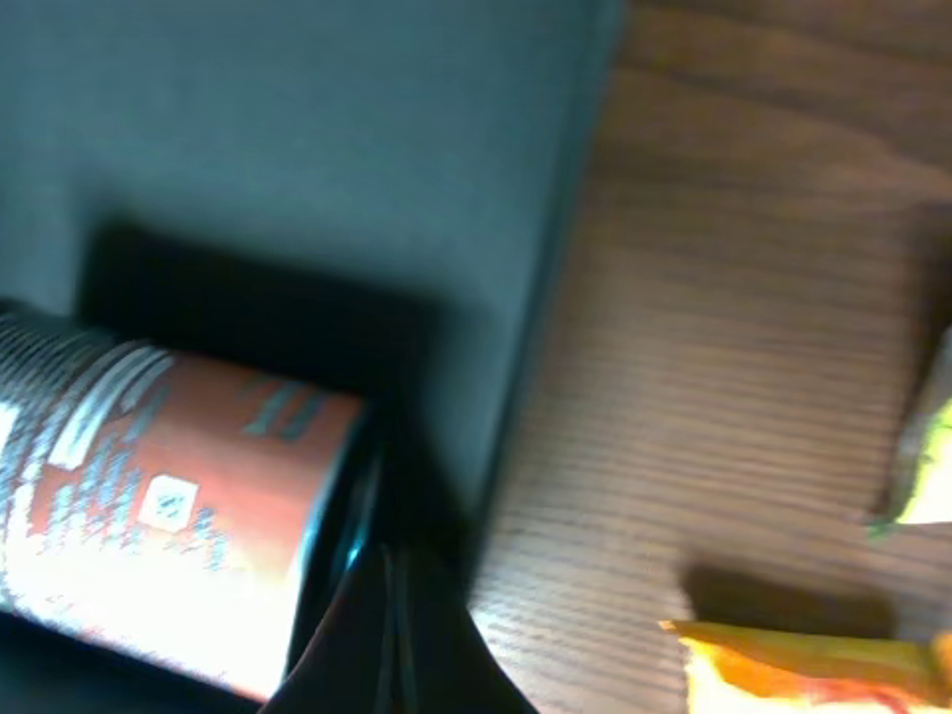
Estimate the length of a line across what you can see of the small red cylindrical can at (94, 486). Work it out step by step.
Actual size ~ 5.9 cm
Endpoints: (48, 624), (143, 342)
Size in the image = sqrt((143 - 48)**2 + (624 - 342)**2) = 298 px
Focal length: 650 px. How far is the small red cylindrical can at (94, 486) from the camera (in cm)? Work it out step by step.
Distance from the camera = focal length * actual size / size in the image = 650 * 5.9 / 298 = 12.9 cm
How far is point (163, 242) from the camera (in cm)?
17.4
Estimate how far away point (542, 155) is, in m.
0.15
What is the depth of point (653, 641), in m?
0.17
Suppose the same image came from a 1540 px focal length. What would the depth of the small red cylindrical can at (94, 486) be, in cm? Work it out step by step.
Distance from the camera = focal length * actual size / size in the image = 1540 * 5.9 / 298 = 30.5 cm
